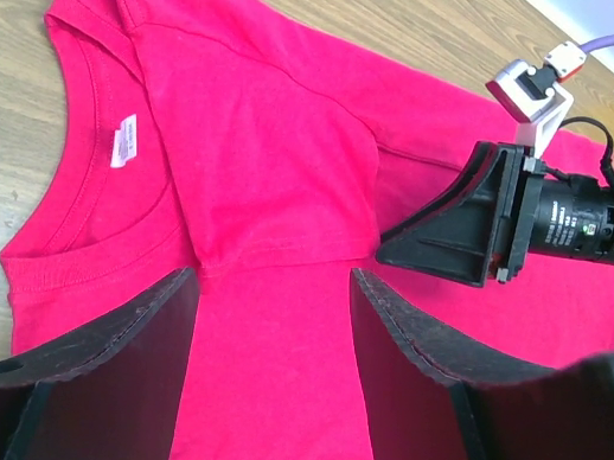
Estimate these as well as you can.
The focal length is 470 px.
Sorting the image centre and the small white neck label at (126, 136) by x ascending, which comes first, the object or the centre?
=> The object.
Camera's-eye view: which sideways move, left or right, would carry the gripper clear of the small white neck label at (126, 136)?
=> Right.
